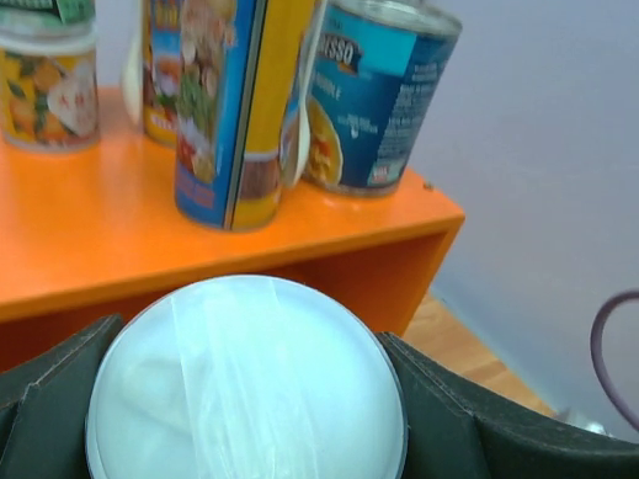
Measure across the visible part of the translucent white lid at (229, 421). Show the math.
Physical size ≈ 7.3 cm
Endpoints: (88, 421), (405, 421)
Size in pixels = 405 − 88 = 317 px
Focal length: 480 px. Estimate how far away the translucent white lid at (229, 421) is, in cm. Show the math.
Depth = focal length × physical size ÷ size in pixels = 480 × 7.3 ÷ 317 = 11.1 cm
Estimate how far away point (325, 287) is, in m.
0.498
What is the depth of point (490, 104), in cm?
72.9
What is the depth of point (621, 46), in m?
0.573
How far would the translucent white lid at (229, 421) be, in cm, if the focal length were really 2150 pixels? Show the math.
Depth = focal length × physical size ÷ size in pixels = 2150 × 7.3 ÷ 317 = 49.5 cm
